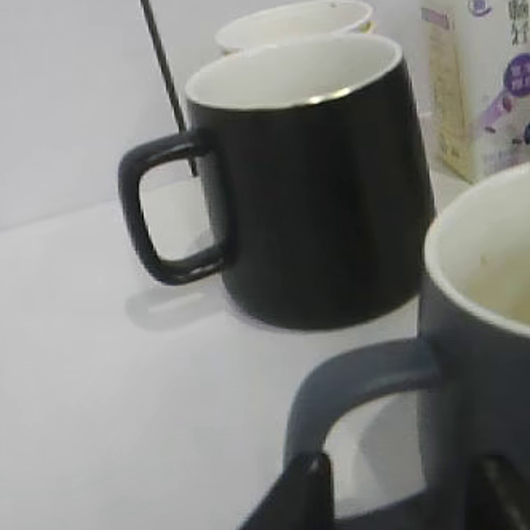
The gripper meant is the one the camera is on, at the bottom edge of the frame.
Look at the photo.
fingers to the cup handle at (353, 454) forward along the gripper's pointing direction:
0.101 m
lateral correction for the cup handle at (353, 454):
left
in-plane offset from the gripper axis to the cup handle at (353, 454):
0.010 m left, then 0.054 m down
